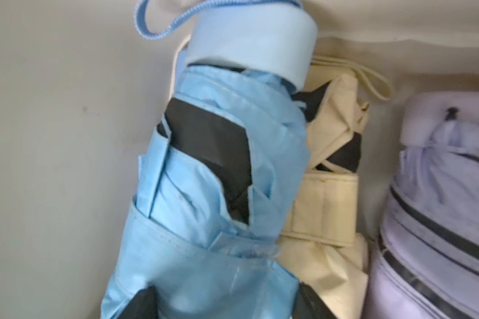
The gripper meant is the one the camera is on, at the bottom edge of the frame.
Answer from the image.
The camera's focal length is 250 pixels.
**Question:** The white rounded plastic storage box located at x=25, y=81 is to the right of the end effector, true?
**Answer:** No.

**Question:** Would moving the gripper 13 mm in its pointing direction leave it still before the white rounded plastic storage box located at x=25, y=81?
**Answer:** Yes.

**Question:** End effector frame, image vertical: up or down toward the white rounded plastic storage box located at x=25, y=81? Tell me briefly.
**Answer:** Direction: up.

